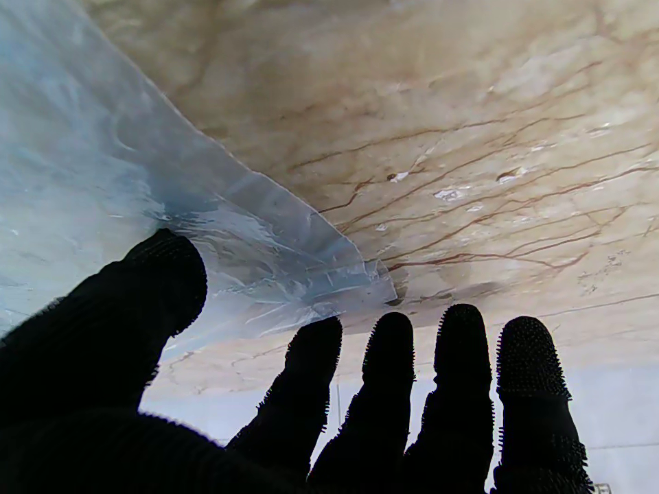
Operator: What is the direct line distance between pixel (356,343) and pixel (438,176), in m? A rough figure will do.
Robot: approximately 0.15 m
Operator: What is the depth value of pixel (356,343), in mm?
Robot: approximately 214 mm
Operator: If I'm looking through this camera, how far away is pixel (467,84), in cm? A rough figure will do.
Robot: approximately 6 cm
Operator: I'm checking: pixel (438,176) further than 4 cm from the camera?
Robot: yes
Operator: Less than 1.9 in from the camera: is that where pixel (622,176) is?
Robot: no
